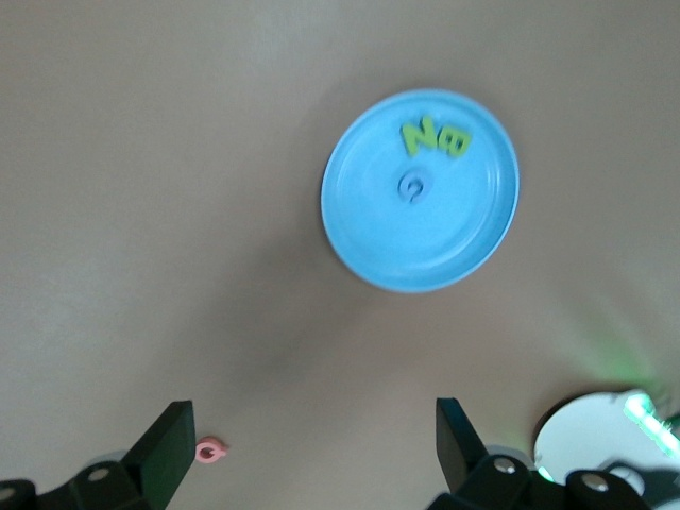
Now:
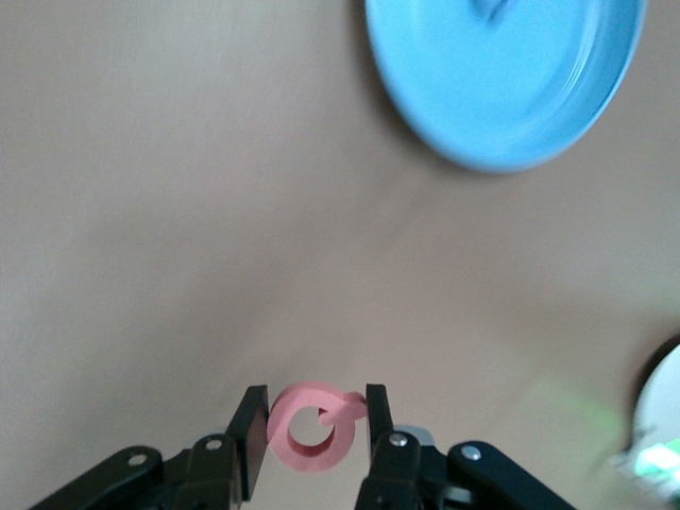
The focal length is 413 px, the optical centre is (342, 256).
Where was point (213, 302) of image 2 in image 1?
[239, 348]
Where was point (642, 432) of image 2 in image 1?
[536, 458]
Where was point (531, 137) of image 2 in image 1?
[437, 271]
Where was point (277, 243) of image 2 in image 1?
[275, 321]
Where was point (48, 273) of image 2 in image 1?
[159, 329]
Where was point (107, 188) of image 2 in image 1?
[188, 291]
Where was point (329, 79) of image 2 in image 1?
[306, 238]
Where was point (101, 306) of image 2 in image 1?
[183, 346]
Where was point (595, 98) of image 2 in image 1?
[483, 249]
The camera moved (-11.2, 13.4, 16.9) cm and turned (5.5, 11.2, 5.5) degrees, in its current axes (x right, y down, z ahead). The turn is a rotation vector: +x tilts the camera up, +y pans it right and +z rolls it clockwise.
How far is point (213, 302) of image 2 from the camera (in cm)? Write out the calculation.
Match in image 1: (239, 348)
Lens distortion: small
Without the rotation = (239, 348) rotated by (-5.5, -11.2, -5.5) degrees = (156, 414)
Disparity in y = 414 - 302 = 112 px
Pixels from centre = 414 - 256 = 158 px
Depth = (focal length * move down - pixels from centre * move ahead) / disparity = (413 * 13.4 - 158 * 16.9) / 112 = (5534.2 - 2670.2) / 112 = 2864 / 112 = 25.6 cm
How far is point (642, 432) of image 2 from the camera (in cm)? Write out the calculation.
Match in image 1: (536, 458)
Lens distortion: small
Without the rotation = (536, 458) rotated by (-5.5, -11.2, -5.5) degrees = (471, 477)
Disparity in x = 471 - 642 = -171 px
Pixels from centre = 471 - 342 = 129 px
Depth = (focal length * move right - pixels from centre * move ahead) / disparity = (413 * (-11.2) - 129 * 16.9) / (-171) = (-4625.6 - 2180.1) / (-171) = -6805.7 / (-171) = 39.8 cm
